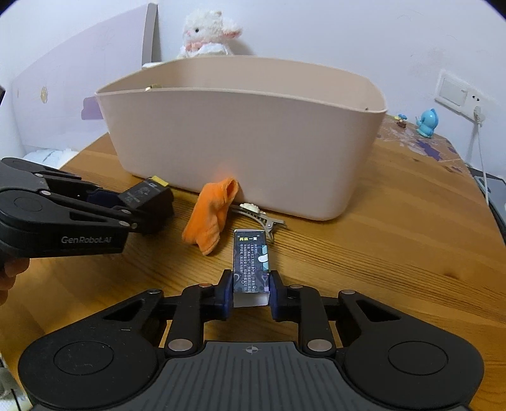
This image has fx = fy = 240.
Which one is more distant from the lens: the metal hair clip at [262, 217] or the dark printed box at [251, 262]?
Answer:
The metal hair clip.
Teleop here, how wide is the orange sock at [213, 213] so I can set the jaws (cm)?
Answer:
3.0 cm.
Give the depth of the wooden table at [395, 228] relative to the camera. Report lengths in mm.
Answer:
225 mm.
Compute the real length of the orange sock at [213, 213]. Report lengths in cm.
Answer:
6.3 cm.
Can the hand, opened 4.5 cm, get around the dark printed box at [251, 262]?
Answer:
Yep.
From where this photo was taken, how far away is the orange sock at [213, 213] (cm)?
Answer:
19.2 cm.
